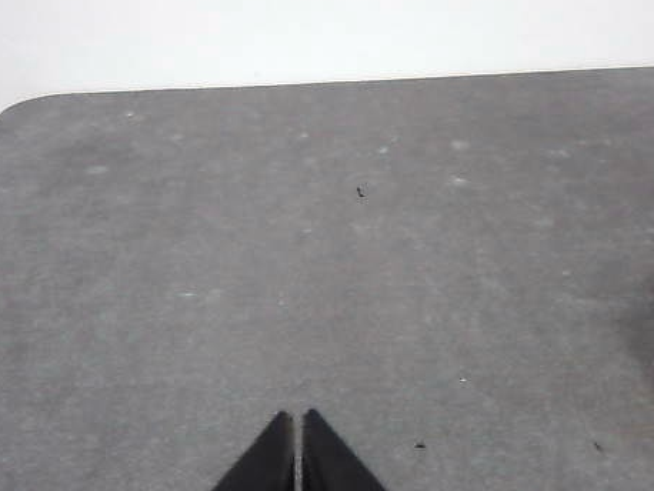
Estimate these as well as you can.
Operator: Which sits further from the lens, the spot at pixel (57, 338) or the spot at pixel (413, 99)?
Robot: spot at pixel (413, 99)
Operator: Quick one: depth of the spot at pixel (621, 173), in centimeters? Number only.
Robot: 50.1
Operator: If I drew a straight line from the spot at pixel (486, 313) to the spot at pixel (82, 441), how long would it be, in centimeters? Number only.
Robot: 21.1
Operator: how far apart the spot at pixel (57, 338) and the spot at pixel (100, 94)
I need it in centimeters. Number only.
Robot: 44.1
